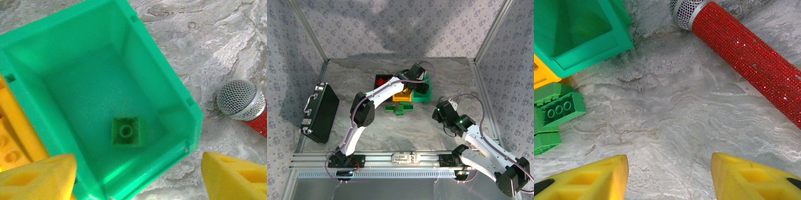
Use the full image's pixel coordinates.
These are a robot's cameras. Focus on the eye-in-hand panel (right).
to point at the red glitter microphone located at (751, 58) how must the gripper move in left right and up down
In cm, please. Use signs: + is right and up. -> (7.9, 4.2)
What forward advance puts the fingertips level with the red glitter microphone located at (751, 58), in cm? -> 8.7
